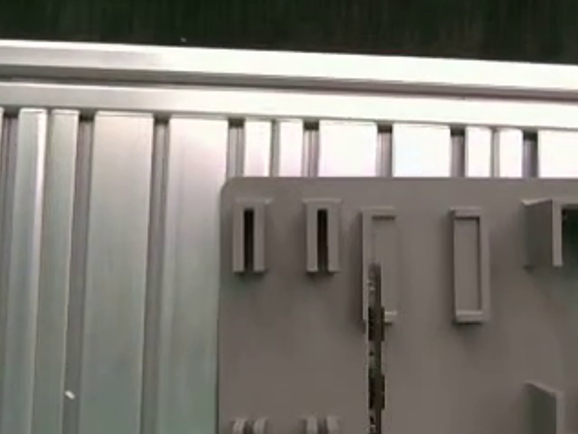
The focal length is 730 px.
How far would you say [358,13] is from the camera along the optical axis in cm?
117.9

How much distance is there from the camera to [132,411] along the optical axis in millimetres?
375

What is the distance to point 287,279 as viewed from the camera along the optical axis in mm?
373

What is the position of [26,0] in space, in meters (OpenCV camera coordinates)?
(-0.424, -0.350, 1.197)

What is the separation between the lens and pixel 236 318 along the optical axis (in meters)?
0.372

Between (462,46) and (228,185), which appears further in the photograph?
(462,46)

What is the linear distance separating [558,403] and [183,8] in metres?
0.999

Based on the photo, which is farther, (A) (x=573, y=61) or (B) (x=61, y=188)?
(A) (x=573, y=61)

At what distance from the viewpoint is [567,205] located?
337mm

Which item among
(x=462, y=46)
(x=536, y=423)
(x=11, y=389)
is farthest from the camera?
(x=462, y=46)

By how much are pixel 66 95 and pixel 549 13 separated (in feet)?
3.299

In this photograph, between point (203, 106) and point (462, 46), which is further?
point (462, 46)

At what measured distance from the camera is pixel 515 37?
3.859 ft

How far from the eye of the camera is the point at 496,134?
1.261 ft

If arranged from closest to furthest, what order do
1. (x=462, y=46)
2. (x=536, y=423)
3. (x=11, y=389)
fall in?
1. (x=536, y=423)
2. (x=11, y=389)
3. (x=462, y=46)

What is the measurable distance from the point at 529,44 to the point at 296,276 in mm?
949

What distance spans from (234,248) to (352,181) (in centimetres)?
7.3

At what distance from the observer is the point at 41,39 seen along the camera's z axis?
1.195 meters

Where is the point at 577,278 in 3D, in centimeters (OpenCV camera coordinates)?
(15.2, 3.2, 37.1)

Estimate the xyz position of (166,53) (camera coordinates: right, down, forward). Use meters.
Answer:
(-0.064, -0.086, 0.387)

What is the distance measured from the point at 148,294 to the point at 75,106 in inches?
4.16

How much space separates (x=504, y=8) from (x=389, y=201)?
92.6 centimetres

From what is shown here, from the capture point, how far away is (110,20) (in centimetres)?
118.8
